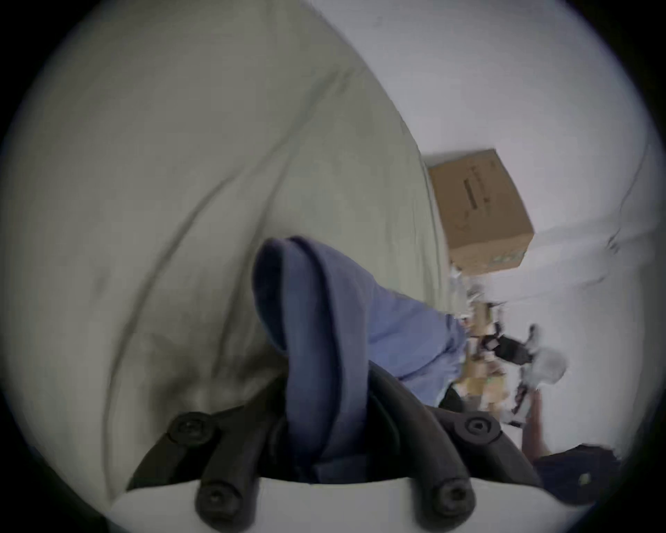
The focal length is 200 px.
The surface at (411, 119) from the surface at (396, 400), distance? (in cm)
117.0
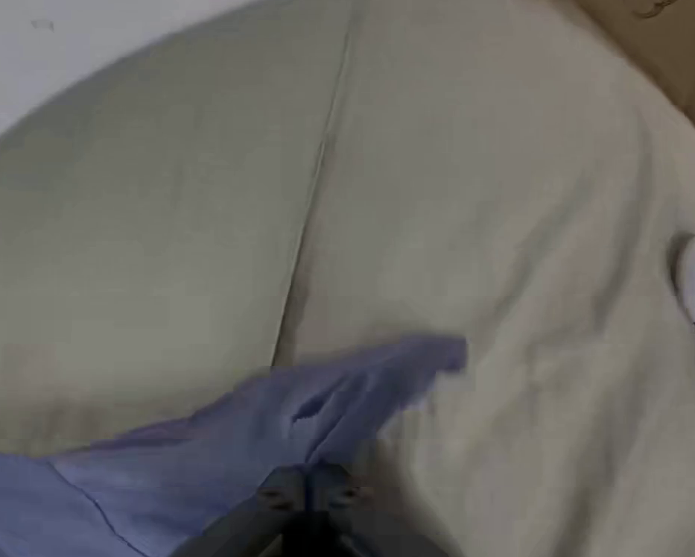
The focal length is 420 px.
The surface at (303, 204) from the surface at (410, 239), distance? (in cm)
10.2
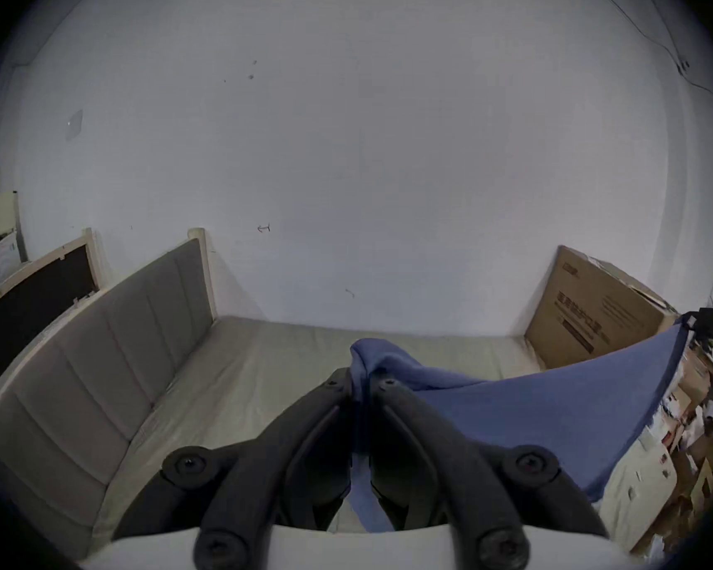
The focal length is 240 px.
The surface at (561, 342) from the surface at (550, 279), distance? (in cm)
30.4
